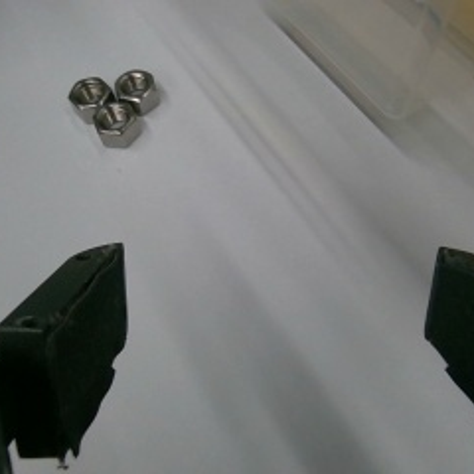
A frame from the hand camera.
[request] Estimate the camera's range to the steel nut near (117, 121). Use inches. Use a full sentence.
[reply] The steel nut near (117, 121) has a depth from the camera of 9.0 inches.
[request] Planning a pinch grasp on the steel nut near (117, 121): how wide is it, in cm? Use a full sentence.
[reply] The physical width of the steel nut near (117, 121) comes out to 2.3 centimetres.
